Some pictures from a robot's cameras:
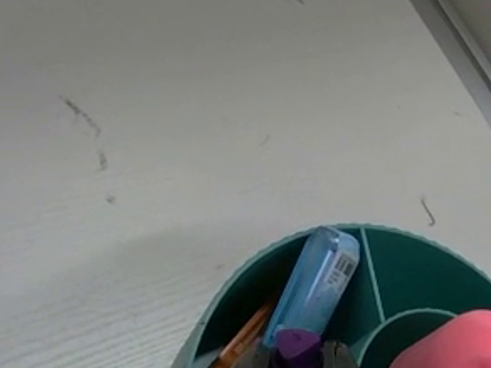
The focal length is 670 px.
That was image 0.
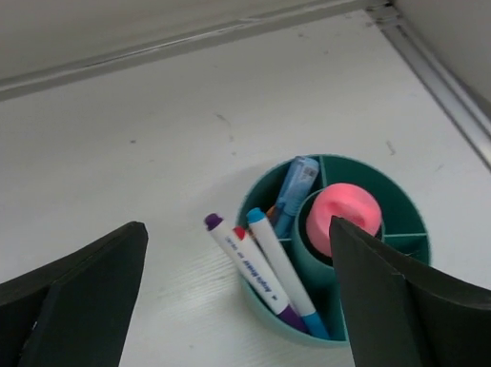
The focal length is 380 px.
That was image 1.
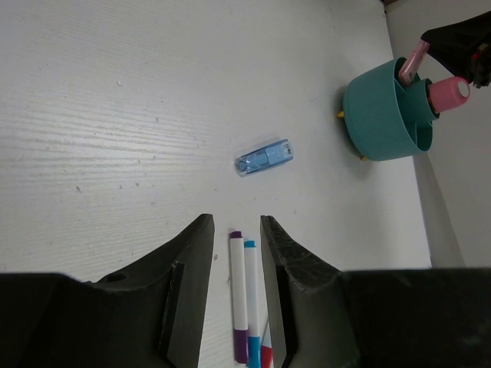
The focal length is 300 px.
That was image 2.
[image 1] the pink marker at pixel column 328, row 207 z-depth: 22.9 centimeters
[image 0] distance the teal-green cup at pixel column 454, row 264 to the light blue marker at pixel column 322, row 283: 6.3 centimeters
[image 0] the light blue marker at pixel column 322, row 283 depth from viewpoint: 22.1 centimeters
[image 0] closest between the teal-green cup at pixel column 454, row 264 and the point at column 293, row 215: The teal-green cup at pixel column 454, row 264
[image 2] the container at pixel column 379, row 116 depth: 41.9 centimeters
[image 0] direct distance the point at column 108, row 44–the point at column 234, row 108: 7.3 centimeters
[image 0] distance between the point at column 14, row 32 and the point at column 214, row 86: 10.3 centimeters
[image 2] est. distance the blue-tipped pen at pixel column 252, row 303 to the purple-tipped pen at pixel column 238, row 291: 2.3 centimeters
